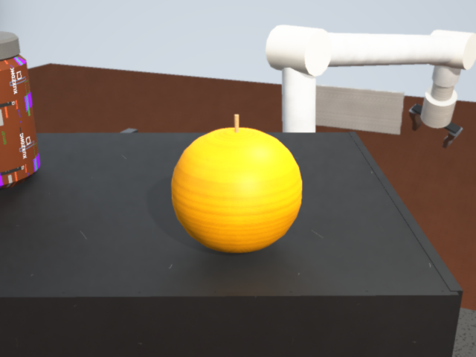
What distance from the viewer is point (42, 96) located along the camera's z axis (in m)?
4.903

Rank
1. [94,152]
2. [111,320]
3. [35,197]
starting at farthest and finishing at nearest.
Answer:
1. [94,152]
2. [35,197]
3. [111,320]

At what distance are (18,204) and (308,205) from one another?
8.22 inches

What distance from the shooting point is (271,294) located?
1.010 ft

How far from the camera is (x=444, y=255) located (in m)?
2.342

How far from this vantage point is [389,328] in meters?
0.315

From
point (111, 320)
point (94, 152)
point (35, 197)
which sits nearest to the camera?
point (111, 320)

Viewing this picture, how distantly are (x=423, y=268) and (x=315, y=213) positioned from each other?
0.092 m

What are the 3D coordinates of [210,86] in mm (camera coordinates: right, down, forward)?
(-247, -836, 5253)

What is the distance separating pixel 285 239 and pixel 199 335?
86 millimetres

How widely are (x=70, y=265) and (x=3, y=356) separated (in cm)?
6.0

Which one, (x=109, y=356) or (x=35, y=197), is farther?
(x=35, y=197)

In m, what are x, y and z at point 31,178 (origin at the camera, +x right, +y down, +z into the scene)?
(-0.166, 0.000, 0.465)

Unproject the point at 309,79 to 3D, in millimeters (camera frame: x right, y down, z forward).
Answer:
(102, -140, 817)

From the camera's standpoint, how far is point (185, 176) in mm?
323

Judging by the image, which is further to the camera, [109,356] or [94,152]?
[94,152]

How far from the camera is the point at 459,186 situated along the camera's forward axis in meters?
3.030

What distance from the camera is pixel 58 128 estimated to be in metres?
4.019

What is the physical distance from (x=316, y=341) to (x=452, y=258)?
2175mm

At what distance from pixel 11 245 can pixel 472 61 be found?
0.924 m

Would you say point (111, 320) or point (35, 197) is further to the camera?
point (35, 197)

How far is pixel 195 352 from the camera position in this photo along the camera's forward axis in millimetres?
319

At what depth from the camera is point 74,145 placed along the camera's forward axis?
543 mm
